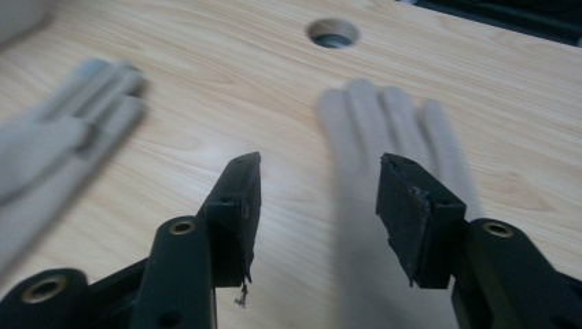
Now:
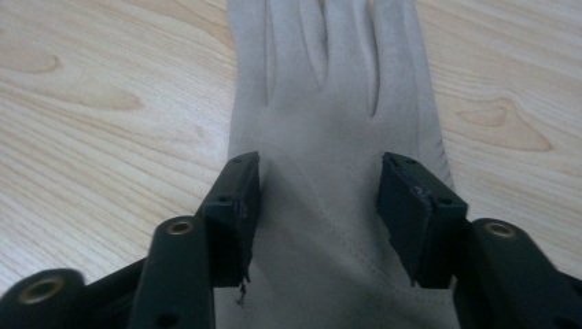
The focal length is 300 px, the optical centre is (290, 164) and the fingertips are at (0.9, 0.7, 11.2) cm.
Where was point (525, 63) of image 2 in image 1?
[524, 149]
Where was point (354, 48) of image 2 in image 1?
[413, 141]
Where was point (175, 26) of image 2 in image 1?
[278, 118]
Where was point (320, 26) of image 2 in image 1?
[388, 126]
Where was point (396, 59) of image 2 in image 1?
[443, 149]
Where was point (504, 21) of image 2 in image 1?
[506, 118]
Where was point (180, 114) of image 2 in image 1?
[293, 181]
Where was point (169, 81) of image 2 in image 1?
[280, 157]
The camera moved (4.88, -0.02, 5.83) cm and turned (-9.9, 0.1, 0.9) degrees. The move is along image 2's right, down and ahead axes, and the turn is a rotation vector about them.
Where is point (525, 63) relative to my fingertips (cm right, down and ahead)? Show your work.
Same point in image 1: (524, 149)
Lens distortion: small
Without the rotation = (524, 149) rotated by (9.9, -0.1, -0.9) degrees = (528, 92)
Parallax in y = 92 - 63 = 29 px
Pixels from centre = 92 - 164 = -72 px
Depth = (focal length * move down - pixels from centre * move ahead) / parallax = (300 * (-0.02) - (-72) * 5.83) / 29 = (-6 - (-419.76)) / 29 = 413.76 / 29 = 14.3 cm
Right of the camera = (x - centre x) * depth / focal length = (525 - 290) * 14.3 / 300 = 11.2 cm
Down from the camera = (y - centre y) * depth / focal length = (63 - 164) * 14.3 / 300 = -4.8 cm
From the fingertips = (right, down, depth) - fingertips = (11.2, -4.8, 14.3) - (0.9, 0.7, 11.2) = (10.3, -5.5, 3.1) cm
If I closed now, would that point be between the fingertips? no
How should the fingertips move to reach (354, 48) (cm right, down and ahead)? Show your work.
Same point in image 1: (413, 141)
Lens distortion: small
Without the rotation = (413, 141) rotated by (9.9, -0.1, -0.9) degrees = (415, 86)
Parallax in x = 415 - 354 = 61 px
Pixels from centre = 415 - 290 = 125 px
Depth = (focal length * move right - pixels from centre * move ahead) / parallax = (300 * 4.88 - 125 * 5.83) / 61 = (1464 - 728.75) / 61 = 735.25 / 61 = 12.1 cm
Right of the camera = (x - centre x) * depth / focal length = (354 - 290) * 12.1 / 300 = 2.6 cm
Down from the camera = (y - centre y) * depth / focal length = (48 - 164) * 12.1 / 300 = -4.7 cm
From the fingertips = (right, down, depth) - fingertips = (2.6, -4.7, 12.1) - (0.9, 0.7, 11.2) = (1.7, -5.4, 0.9) cm
If I closed now, would that point be between the fingertips? no
